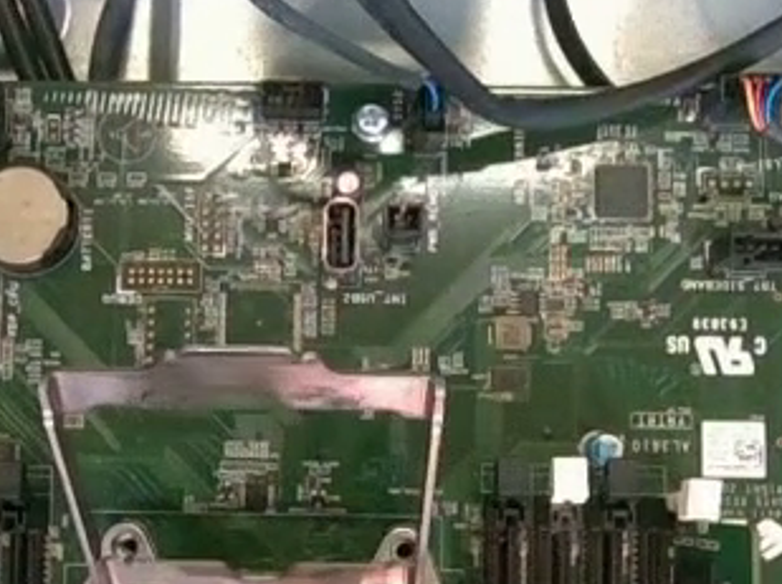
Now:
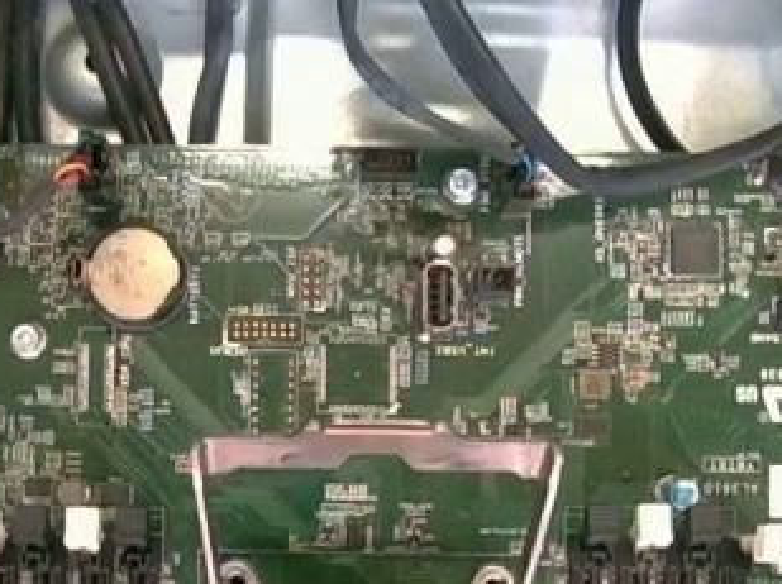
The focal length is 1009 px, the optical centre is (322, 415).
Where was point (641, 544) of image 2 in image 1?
[556, 501]
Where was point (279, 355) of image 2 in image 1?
[176, 303]
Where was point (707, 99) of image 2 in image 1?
[639, 36]
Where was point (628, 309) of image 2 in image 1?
[550, 254]
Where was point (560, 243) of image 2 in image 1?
[477, 184]
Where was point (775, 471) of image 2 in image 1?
[708, 427]
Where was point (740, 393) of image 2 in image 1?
[670, 343]
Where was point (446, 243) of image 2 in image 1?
[349, 180]
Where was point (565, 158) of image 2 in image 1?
[477, 88]
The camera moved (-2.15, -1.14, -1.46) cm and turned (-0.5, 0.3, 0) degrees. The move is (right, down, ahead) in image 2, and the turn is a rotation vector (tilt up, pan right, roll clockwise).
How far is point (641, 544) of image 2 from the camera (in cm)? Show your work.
Match in image 1: (556, 501)
Lens distortion: small
Without the rotation = (556, 501) rotated by (0.5, -0.3, 0) degrees = (550, 492)
Shift in x = 550 - 641 = -91 px
Pixels from centre = 550 - 322 = 228 px
Depth = (focal length * move right - pixels from centre * move ahead) / shift = (1009 * (-2.15) - 228 * (-1.46)) / (-91) = (-2169.35 - (-332.88)) / (-91) = -1836.47 / (-91) = 20.2 cm
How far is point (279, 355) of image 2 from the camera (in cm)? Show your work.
Match in image 1: (176, 303)
Lens distortion: small
Without the rotation = (176, 303) rotated by (0.5, -0.3, 0) degrees = (170, 294)
Shift in x = 170 - 279 = -109 px
Pixels from centre = 170 - 322 = -152 px
Depth = (focal length * move right - pixels from centre * move ahead) / shift = (1009 * (-2.15) - (-152) * (-1.46)) / (-109) = (-2169.35 - 221.92) / (-109) = -2391.27 / (-109) = 21.9 cm
